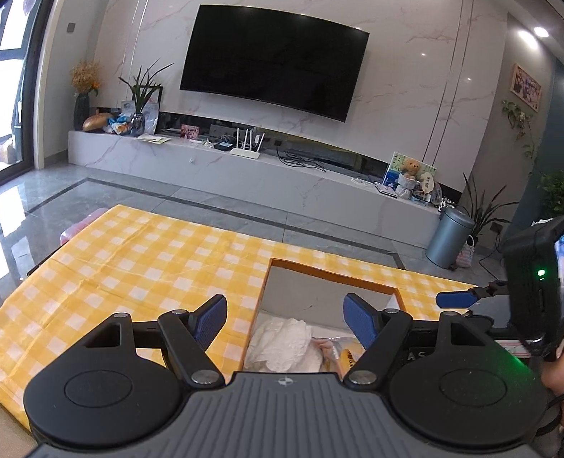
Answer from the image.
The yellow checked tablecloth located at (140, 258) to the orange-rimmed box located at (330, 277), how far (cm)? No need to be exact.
Straight line: 36 cm.
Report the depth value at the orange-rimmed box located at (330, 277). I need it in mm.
390 mm from the camera.
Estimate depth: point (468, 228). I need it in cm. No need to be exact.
About 147 cm.
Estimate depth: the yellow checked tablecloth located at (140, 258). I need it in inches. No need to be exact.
The depth is 19 in.
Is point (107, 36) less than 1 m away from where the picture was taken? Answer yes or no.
No
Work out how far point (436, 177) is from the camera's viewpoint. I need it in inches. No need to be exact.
The depth is 71 in.
